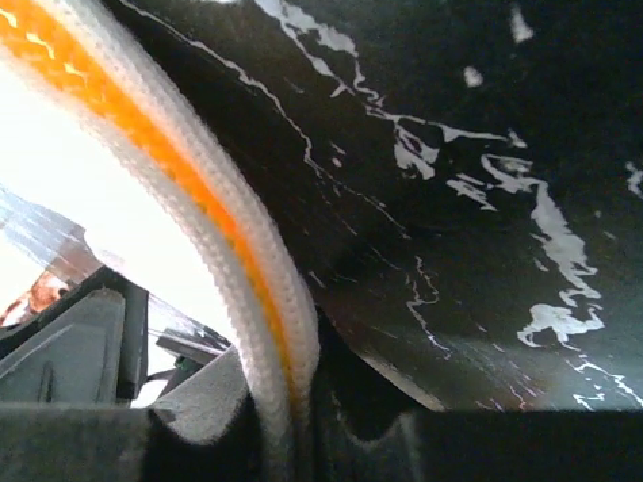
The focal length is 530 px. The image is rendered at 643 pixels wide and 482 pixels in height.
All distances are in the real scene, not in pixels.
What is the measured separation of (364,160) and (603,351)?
0.05m

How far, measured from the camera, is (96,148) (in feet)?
0.24

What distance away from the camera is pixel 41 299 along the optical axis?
68.6 cm

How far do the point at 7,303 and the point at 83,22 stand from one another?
2.325 ft

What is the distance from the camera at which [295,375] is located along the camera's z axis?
0.09m

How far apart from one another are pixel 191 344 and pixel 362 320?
0.34m

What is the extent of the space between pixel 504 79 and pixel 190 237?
4.8 centimetres

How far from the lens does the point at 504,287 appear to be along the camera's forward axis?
0.09 metres

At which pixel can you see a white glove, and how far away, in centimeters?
(140, 110), 7.4 centimeters

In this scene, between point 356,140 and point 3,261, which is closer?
point 356,140

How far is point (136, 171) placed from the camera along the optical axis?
7.5cm

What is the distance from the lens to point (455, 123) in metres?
0.06

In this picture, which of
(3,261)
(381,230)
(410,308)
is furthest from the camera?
(3,261)

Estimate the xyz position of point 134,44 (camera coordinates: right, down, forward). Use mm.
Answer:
(-27, -28, 75)

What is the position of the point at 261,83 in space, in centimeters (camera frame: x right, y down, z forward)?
(-0.9, -2.3, 7.8)

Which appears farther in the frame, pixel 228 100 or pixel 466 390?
pixel 466 390

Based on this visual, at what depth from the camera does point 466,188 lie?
0.243 feet

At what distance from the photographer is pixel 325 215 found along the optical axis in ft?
0.34
